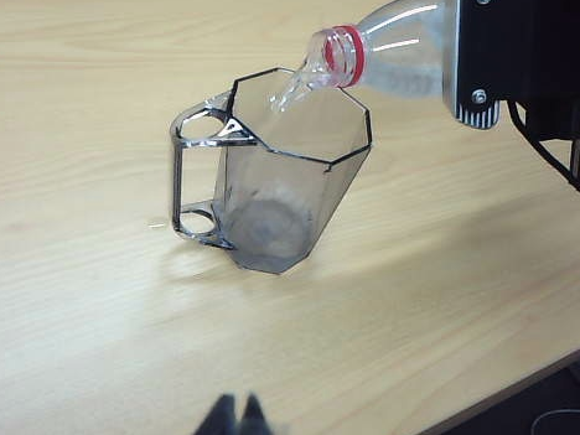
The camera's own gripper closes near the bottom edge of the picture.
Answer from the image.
Depth-wise, along the approach, the bottle seen at (388, 53) lies in front of the fingers by 0.226 metres.
Getting the TCP in line with the bottle seen at (388, 53) takes 0.056 metres to the right and 0.001 metres up.
